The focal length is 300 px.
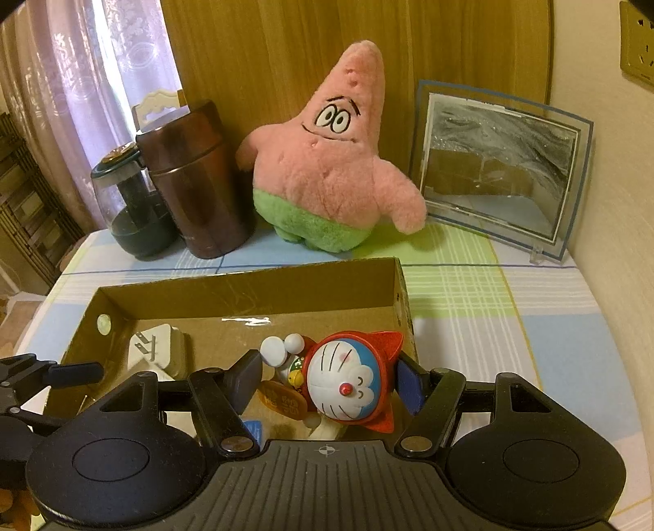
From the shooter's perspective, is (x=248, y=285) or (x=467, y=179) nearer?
(x=248, y=285)

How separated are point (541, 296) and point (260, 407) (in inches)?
11.91

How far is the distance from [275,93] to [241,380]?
35.6 centimetres

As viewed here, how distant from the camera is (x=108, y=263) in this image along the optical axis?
428mm

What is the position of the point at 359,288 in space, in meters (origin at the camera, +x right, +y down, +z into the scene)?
(0.030, 0.005, 0.277)

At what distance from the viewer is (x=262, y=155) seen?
32.0 cm

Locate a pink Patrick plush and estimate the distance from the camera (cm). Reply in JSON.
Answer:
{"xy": [327, 163], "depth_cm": 28.0}

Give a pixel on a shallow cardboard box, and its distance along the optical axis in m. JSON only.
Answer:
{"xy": [245, 286], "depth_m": 0.279}

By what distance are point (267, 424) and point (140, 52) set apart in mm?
1478

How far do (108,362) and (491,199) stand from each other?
49.0 centimetres

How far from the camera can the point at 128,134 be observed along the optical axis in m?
1.12

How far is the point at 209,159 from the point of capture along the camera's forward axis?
31.4 cm

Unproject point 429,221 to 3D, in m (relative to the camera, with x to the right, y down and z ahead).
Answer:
(0.133, -0.079, 0.375)

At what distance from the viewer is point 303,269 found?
0.26 m

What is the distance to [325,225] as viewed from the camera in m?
0.31

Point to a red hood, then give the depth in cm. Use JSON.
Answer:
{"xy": [389, 346], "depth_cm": 12.2}

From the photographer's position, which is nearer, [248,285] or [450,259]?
[248,285]

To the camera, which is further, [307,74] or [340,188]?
[307,74]

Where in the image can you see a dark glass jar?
[131, 213]

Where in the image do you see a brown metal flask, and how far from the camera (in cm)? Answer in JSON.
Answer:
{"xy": [196, 184], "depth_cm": 32.5}

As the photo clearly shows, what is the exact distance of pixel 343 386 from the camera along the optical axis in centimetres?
11.0

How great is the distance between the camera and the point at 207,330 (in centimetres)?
30.4

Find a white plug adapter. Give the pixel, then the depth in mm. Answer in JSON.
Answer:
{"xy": [157, 353], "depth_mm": 256}
